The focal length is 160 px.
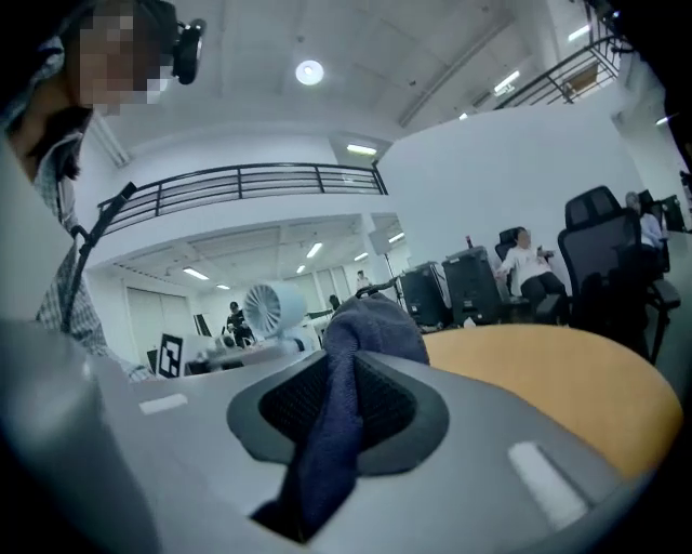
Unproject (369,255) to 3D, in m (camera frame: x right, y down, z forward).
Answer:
(0.437, -0.304, 2.833)

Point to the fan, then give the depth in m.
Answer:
[265,308], 0.177 m

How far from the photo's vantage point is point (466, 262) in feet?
5.36

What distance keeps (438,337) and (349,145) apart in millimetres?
5505

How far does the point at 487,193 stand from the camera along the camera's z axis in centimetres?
163.3

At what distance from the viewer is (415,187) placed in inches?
103.08

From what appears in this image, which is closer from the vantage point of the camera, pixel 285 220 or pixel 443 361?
pixel 443 361

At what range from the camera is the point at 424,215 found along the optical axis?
8.627 feet

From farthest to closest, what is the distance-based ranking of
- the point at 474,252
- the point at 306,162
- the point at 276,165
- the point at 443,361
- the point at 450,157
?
the point at 306,162
the point at 276,165
the point at 450,157
the point at 474,252
the point at 443,361

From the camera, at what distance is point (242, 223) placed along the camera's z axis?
2.06 metres

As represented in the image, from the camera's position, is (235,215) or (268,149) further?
(268,149)

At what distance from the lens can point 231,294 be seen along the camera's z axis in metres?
4.91

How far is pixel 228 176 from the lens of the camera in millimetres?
2093

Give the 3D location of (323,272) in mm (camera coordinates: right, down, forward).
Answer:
(-796, -37, 6224)

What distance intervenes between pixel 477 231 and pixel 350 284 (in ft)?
15.42

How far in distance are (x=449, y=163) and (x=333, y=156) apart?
242.7cm

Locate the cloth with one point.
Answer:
[344, 401]

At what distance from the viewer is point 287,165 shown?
256.8 cm

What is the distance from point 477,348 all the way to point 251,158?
3736 millimetres
